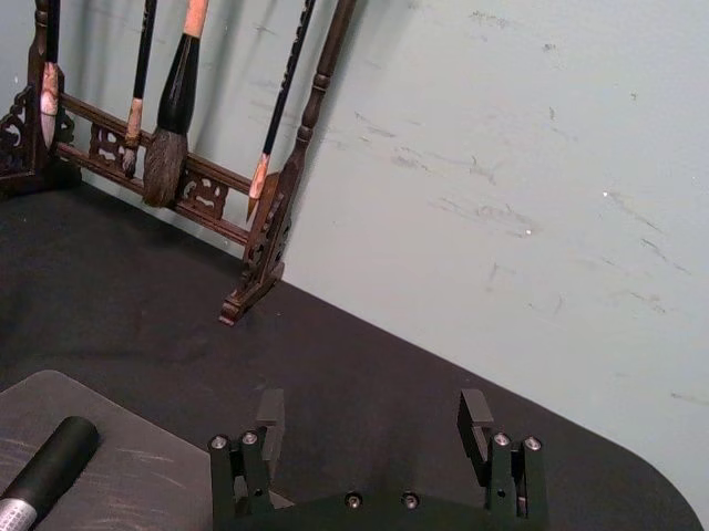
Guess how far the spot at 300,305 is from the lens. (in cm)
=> 42.4 cm
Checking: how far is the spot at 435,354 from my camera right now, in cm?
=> 43.2 cm
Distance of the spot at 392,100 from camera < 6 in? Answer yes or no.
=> no
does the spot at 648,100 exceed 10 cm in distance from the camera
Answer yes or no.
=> yes
